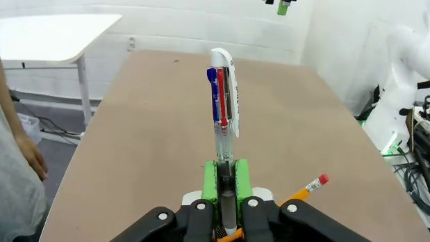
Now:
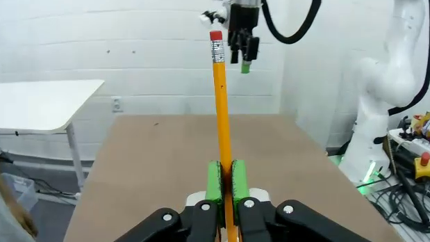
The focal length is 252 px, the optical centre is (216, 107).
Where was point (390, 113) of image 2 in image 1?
[419, 87]
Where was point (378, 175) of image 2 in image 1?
[398, 149]
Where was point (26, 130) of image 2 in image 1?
[34, 61]
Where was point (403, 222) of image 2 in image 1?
[415, 203]
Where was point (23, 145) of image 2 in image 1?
[31, 83]
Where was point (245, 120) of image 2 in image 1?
[270, 68]
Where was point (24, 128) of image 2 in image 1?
[32, 59]
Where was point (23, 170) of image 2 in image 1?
[29, 108]
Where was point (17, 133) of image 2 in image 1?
[23, 65]
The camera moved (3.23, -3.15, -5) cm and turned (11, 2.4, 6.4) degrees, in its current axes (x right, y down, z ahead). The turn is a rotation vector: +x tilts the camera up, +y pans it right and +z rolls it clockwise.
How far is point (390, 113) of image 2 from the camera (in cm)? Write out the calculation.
In image 1: (419, 87)
Lens distortion: too large to triangulate
Depth by eye ≈ 68.3 cm
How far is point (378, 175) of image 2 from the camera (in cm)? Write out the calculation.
In image 1: (398, 149)
Lens distortion: too large to triangulate
Depth by eye ≈ 68.4 cm
